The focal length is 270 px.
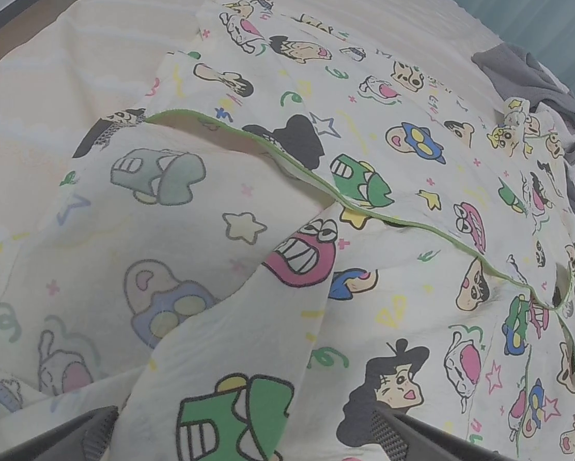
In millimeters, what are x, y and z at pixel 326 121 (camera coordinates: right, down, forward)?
(30, -82, 201)

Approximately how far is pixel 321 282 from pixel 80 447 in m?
0.111

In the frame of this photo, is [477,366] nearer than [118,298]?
No

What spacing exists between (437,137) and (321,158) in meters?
0.153

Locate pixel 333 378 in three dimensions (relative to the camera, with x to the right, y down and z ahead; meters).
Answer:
(0.024, 0.069, 0.116)

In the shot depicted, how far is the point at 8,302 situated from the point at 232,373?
4.78 inches

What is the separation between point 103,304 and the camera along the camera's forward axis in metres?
0.103

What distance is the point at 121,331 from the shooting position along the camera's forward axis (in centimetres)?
10.1

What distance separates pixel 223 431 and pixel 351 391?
0.068 meters

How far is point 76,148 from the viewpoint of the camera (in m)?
0.127

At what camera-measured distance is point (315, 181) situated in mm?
155

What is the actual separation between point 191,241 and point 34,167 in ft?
0.398

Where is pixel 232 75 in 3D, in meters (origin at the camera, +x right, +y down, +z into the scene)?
(-0.039, -0.123, 0.197)

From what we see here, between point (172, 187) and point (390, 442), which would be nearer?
point (390, 442)

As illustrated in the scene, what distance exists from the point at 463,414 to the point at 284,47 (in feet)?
1.042

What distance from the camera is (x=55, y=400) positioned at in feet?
0.250

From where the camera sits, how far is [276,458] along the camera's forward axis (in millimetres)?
95

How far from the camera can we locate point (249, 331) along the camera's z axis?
101 millimetres

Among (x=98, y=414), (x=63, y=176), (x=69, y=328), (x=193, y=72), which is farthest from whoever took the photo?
(x=193, y=72)

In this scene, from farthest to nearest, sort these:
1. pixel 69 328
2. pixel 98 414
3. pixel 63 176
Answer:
pixel 63 176 → pixel 69 328 → pixel 98 414

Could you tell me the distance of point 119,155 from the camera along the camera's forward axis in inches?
5.02

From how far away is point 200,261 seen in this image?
0.409 ft

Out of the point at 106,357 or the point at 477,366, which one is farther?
the point at 477,366
